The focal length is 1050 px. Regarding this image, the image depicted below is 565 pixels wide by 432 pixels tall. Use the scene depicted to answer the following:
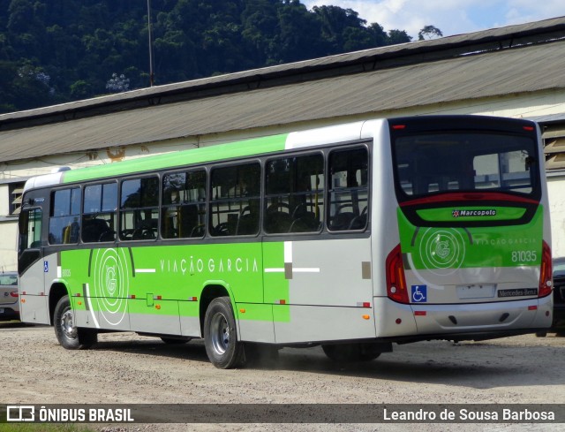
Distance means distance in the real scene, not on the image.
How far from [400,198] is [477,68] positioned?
742 inches

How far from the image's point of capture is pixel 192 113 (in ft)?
127

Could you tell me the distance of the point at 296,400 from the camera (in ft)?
36.5

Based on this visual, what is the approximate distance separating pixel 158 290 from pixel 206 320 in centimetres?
148

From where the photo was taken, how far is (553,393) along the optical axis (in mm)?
11062

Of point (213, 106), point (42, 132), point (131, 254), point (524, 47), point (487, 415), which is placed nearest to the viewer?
point (487, 415)

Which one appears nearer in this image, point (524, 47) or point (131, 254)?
point (131, 254)

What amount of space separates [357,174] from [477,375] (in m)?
2.99

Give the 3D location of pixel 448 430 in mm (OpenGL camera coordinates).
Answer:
(1449, -1868, -9102)

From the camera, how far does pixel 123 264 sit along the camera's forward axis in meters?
17.2

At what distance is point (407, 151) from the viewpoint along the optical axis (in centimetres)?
1234

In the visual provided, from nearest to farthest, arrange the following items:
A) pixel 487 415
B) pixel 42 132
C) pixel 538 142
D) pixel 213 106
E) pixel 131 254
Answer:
1. pixel 487 415
2. pixel 538 142
3. pixel 131 254
4. pixel 213 106
5. pixel 42 132

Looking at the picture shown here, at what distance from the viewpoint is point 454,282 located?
12.2 metres

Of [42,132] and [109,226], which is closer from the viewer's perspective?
[109,226]

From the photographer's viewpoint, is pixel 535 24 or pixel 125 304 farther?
pixel 535 24

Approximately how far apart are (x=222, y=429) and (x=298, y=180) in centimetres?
466

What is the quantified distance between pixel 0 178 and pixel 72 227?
74.9 feet

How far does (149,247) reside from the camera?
16.5m

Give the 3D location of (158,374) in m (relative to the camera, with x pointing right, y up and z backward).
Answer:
(-1.69, -2.15, -14.22)

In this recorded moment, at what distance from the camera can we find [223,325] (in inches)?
586

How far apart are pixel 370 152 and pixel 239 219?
2817 mm

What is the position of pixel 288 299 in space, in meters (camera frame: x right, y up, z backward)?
(0.07, -1.07, -13.46)

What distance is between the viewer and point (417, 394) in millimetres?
11281
